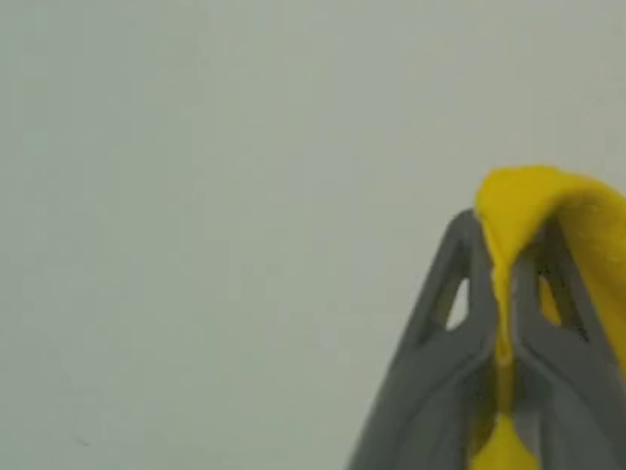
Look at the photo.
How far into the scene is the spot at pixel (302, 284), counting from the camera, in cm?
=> ~37.3 centimeters
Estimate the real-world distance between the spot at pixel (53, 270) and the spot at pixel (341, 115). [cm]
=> ~14.7 centimeters
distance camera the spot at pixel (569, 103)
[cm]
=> ~34.0 centimeters
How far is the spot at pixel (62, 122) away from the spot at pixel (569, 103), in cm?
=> ~23.3 centimeters
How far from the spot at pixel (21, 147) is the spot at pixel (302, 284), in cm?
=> ~14.0 centimeters
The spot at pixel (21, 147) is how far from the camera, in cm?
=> ~38.4 centimeters
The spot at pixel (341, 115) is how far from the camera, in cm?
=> ~36.0 centimeters
